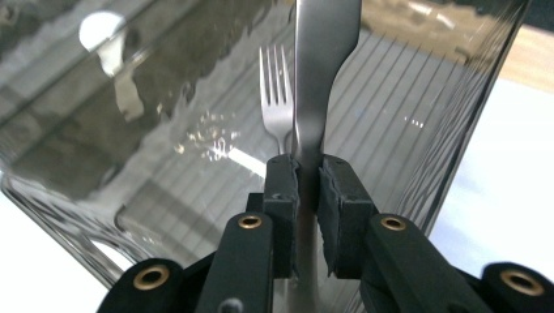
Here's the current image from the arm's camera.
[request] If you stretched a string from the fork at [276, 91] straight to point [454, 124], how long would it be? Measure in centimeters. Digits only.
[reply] 12.1
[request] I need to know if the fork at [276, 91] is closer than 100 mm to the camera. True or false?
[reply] False
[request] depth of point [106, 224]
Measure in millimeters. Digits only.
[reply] 177
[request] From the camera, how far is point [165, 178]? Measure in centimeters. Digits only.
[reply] 19.4
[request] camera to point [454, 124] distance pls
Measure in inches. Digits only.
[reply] 5.6
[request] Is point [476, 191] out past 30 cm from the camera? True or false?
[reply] False
